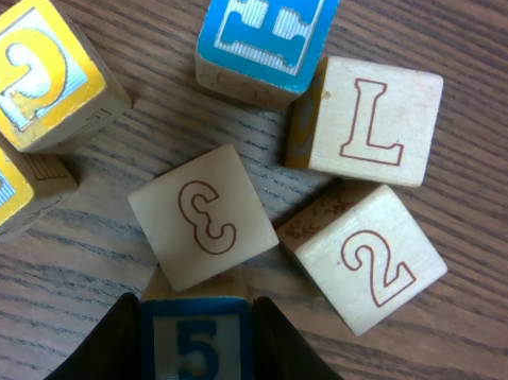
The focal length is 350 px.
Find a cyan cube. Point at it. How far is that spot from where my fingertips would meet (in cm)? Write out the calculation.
Where the fingertips would meet: at (205, 313), depth: about 9.5 cm
Cyan cube: at (265, 33), depth: about 8.5 cm
Ahead = object depth - fingertip depth = 8.5 - 9.5 = -1.0 cm
Right of the fingertips: about 1.5 cm
Down from the fingertips: about -7.3 cm
Straight-line distance = sqrt(ahead^2 + right^2 + down^2) = sqrt((-1.0)^2 + 1.5^2 + (-7.3)^2) = 7.5 cm
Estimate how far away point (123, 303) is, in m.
0.083
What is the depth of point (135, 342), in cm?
7.0
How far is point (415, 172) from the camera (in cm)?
8.8
